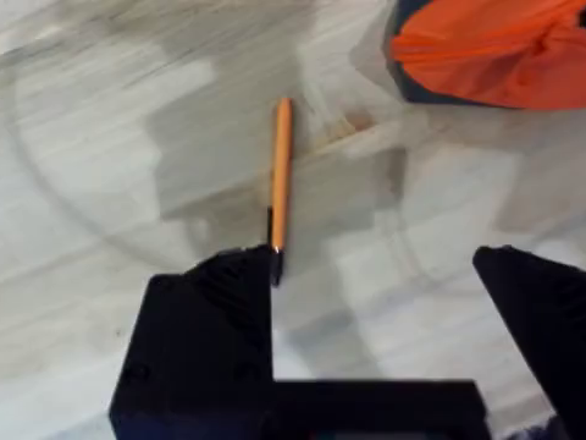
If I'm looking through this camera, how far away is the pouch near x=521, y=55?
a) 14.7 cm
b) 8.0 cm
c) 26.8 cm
c

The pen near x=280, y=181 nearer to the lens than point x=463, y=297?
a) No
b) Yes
b

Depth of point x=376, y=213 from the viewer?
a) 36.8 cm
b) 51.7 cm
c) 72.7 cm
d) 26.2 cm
a

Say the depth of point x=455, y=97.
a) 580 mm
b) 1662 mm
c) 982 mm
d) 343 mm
d

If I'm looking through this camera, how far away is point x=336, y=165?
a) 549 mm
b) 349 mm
b

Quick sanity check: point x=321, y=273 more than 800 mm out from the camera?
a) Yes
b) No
b

